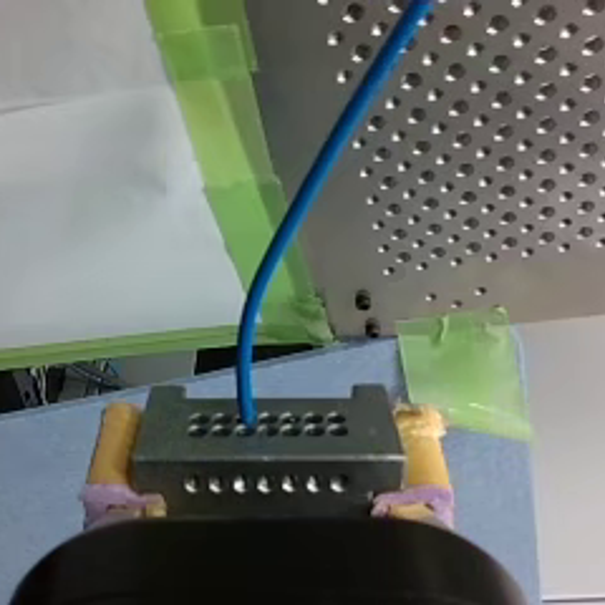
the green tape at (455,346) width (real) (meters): 0.074
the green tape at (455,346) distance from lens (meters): 0.504
